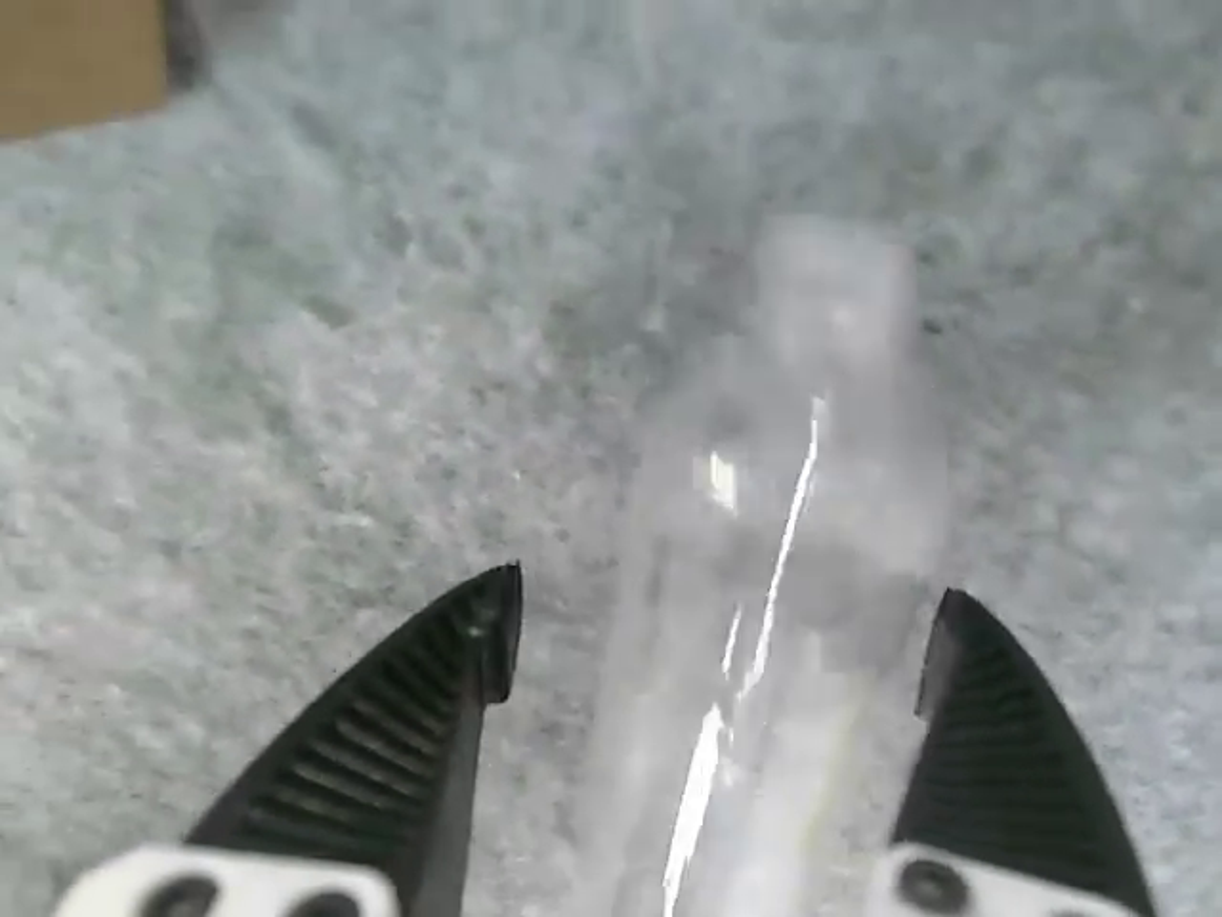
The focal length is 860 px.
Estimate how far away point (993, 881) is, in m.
0.07
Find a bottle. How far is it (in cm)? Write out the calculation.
Position in the image: (787, 497)
Endpoints: (623, 555), (917, 604)
Apparent size = sqrt((917 - 623)^2 + (604 - 555)^2) = 298 px
Physical size ≈ 5.1 cm
Distance from the camera = focal length * physical size / apparent size = 860 * 5.1 / 298 = 14.7 cm
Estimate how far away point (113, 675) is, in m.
0.17
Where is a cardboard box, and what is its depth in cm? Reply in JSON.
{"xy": [83, 62], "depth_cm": 10.2}
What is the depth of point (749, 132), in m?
0.11
